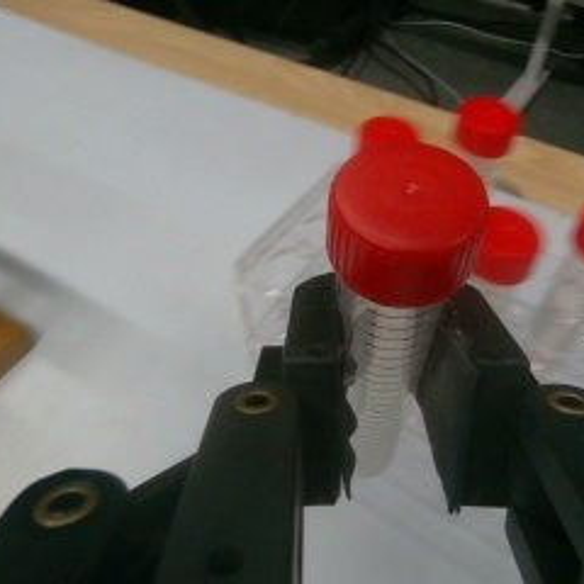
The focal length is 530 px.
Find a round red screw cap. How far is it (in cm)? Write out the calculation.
Position in the image: (407, 200)
Edges: (408, 144), (408, 305)
Span in pixels = 305 - 144 = 161 px
Real span ≈ 2.1 cm
Depth = focal length * real span / span in pixels = 530 * 2.1 / 161 = 6.9 cm
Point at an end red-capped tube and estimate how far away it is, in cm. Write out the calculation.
Position in the image: (512, 244)
Edges: (501, 283), (519, 212)
Span in pixels = sqrt((519 - 501)^2 + (283 - 212)^2) = 73 px
Real span ≈ 2.0 cm
Depth = focal length * real span / span in pixels = 530 * 2.0 / 73 = 14.5 cm
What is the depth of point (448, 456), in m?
0.083
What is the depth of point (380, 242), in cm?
6.2
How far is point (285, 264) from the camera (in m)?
0.207
